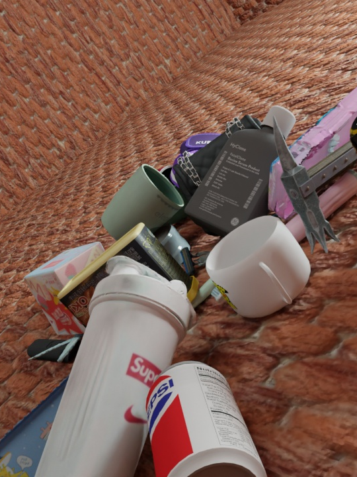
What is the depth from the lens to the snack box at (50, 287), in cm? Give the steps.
Edge pixels: (71, 248), (71, 335)
Actual span across the view ≈ 11.5 cm
Span in the image = 335 - 248 = 87 px
Focal length ≈ 610 px
Depth = focal length × actual span / span in the image = 610 × 11.5 / 87 = 80.6 cm
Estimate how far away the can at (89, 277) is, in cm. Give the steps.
Edge pixels: (84, 325), (169, 253)
Actual span across the view ≈ 13.1 cm
Span in the image = √((169 - 84)² + (325 - 253)²) = 111 px
Depth = focal length × actual span / span in the image = 610 × 13.1 / 111 = 72.0 cm
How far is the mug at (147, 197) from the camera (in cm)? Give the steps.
Edge pixels: (167, 178), (114, 239)
Actual span across the view ≈ 12.0 cm
Span in the image = √((167 - 114)² + (239 - 178)²) = 81 px
Depth = focal length × actual span / span in the image = 610 × 12.0 / 81 = 90.4 cm
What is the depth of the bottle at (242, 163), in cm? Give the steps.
Edge pixels: (183, 193), (293, 115)
Actual span across the view ≈ 16.6 cm
Span in the image = √((293 - 183)² + (193 - 115)²) = 135 px
Depth = focal length × actual span / span in the image = 610 × 16.6 / 135 = 75.0 cm
